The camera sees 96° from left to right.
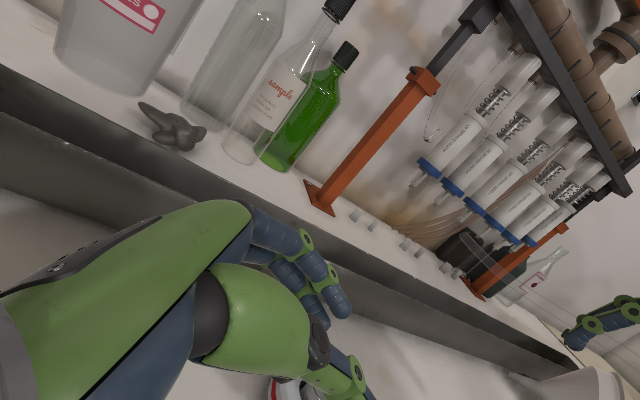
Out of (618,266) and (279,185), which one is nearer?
(279,185)

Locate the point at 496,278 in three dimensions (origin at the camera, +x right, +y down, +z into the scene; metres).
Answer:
(0.503, 0.224, 0.819)

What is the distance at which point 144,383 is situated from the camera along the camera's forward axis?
5.2 centimetres

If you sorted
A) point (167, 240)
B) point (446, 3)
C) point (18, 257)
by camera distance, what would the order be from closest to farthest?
point (167, 240), point (18, 257), point (446, 3)

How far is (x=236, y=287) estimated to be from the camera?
79 millimetres

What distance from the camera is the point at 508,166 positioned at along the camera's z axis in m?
0.597

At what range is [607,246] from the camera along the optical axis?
1.103 meters

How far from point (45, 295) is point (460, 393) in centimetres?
44.7

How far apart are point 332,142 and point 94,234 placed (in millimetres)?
497

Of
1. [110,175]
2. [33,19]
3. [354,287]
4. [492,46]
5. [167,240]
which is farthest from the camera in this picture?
[492,46]

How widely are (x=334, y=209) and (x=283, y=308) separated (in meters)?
0.515

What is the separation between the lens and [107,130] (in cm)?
23.5

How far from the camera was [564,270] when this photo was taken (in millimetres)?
1129

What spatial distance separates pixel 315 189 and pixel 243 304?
1.746 ft

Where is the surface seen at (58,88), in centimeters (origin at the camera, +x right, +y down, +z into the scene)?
(-28.3, -12.1, 31.1)

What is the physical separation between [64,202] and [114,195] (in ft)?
0.106

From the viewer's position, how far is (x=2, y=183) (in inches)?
7.37

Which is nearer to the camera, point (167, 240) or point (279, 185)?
point (167, 240)

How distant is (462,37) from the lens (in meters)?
0.453

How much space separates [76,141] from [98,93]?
165 millimetres

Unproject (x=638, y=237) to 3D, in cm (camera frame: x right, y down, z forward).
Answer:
(123.6, 14.6, 111.6)

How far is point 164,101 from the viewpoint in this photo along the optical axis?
1.529 feet

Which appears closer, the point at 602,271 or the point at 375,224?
the point at 375,224
